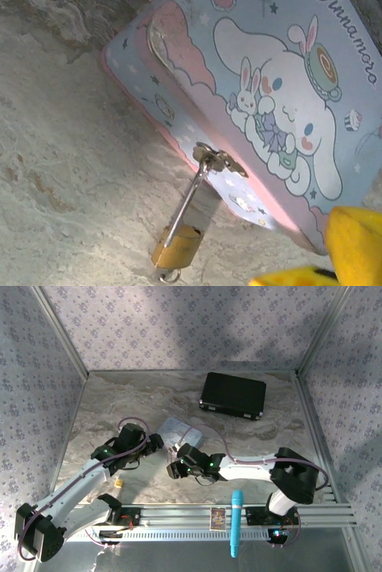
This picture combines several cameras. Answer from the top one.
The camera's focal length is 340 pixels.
Prompt: In a straight line, how far is the pale blue tin at (274, 68) from the fingertips?
a. 249 millimeters b. 120 millimeters
Response: b.

